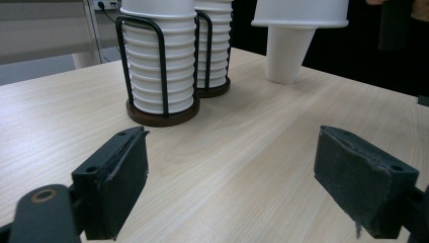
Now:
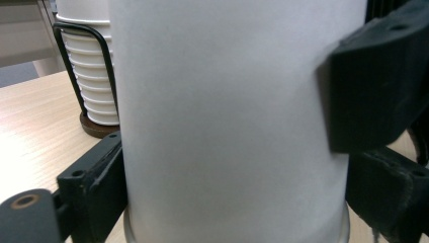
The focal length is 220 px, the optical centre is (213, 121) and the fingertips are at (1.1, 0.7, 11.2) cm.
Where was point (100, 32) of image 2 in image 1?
[159, 26]
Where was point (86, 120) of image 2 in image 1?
[132, 107]
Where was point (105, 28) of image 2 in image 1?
[164, 22]
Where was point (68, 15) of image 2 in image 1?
[131, 9]
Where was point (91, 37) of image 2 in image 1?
[150, 30]
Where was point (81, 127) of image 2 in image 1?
[127, 113]
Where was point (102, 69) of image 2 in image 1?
[156, 60]
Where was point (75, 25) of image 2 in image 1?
[137, 18]
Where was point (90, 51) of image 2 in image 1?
[147, 42]
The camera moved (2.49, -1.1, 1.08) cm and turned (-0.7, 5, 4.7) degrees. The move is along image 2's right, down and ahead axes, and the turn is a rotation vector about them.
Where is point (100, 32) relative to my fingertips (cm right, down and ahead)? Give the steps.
In image 1: (159, 26)
Lens distortion: small
Without the rotation = (159, 26) rotated by (0.7, -5, -4.7) degrees = (130, 26)
Parallax in x = 130 - 100 = 30 px
Pixels from centre = 130 - 213 = -83 px
Depth = (focal length * move right - pixels from centre * move ahead) / parallax = (220 * 2.49 - (-83) * 1.08) / 30 = (547.8 - (-89.64)) / 30 = 637.44 / 30 = 21.2 cm
Right of the camera = (x - centre x) * depth / focal length = (100 - 213) * 21.2 / 220 = -10.9 cm
Down from the camera = (y - centre y) * depth / focal length = (32 - 121) * 21.2 / 220 = -8.6 cm
From the fingertips = (right, down, depth) - fingertips = (-10.9, -8.6, 21.2) - (1.1, 0.7, 11.2) = (-12.0, -9.3, 10.0) cm
If I closed now, would that point be between the fingertips? no
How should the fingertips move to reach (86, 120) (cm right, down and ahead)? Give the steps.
In image 1: (132, 107)
Lens distortion: small, but the shift is too small to rely on once the turn is undone
Depth: about 27.7 cm
Right of the camera: about -16.1 cm
Down from the camera: about 0.0 cm
From the fingertips = (right, down, depth) - fingertips = (-16.1, 0.0, 27.7) - (1.1, 0.7, 11.2) = (-17.2, -0.7, 16.5) cm
If I closed now, would that point be between the fingertips? no
